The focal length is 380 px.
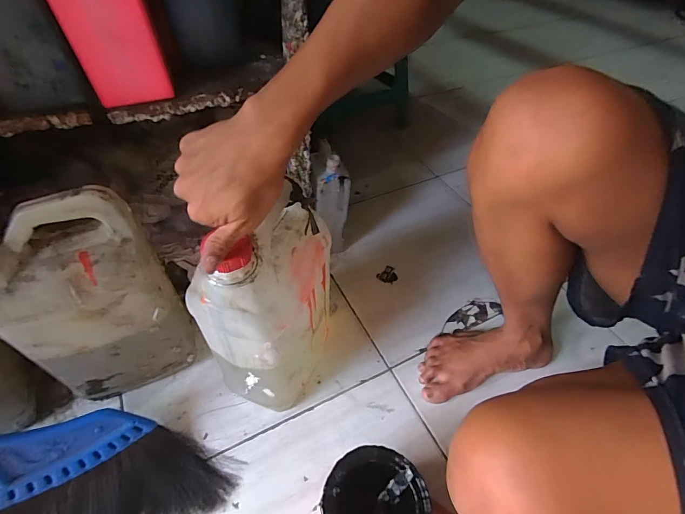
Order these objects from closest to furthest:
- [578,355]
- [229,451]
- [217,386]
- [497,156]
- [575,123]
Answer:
[575,123] → [497,156] → [229,451] → [217,386] → [578,355]

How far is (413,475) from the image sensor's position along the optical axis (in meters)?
0.402

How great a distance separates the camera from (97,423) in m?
0.488

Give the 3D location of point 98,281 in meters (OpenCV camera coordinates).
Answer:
(-0.272, 0.027, 0.419)

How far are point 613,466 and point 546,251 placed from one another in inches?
7.20

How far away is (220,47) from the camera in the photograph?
0.577 metres

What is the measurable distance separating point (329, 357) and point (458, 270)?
0.328 metres

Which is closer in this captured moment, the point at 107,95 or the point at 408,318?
the point at 107,95

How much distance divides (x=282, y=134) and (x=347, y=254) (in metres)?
0.500

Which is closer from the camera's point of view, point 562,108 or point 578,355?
point 562,108

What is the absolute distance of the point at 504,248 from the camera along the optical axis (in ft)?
1.261

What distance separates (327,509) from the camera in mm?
386

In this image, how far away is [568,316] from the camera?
70.2 centimetres

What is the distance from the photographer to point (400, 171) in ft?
3.298

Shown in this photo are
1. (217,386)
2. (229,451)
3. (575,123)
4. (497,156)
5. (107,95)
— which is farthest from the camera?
(217,386)

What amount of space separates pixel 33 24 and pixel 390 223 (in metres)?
0.665

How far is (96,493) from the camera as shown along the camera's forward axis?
48.8 centimetres

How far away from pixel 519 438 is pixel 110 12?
56.6 cm

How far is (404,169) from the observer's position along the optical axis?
101.5 centimetres

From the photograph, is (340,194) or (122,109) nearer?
(122,109)

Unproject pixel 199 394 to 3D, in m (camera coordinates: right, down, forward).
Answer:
(-0.226, 0.218, 0.598)

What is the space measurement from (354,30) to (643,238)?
305mm

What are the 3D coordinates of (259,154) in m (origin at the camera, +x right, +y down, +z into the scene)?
(-0.067, -0.082, 0.301)
